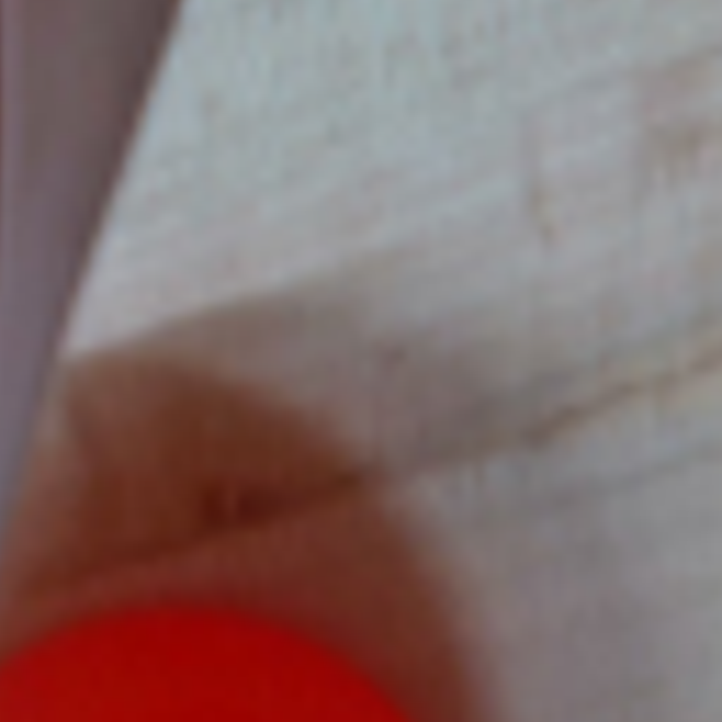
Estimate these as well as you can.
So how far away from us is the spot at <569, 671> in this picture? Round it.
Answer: 19 cm
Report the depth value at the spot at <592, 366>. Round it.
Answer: 17 cm
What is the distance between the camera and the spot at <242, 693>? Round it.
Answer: 16 cm
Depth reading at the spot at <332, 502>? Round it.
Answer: 17 cm
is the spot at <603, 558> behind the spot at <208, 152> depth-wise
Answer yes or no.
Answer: Yes
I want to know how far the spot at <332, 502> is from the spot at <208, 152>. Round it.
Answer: 4 cm
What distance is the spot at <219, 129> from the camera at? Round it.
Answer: 15 cm
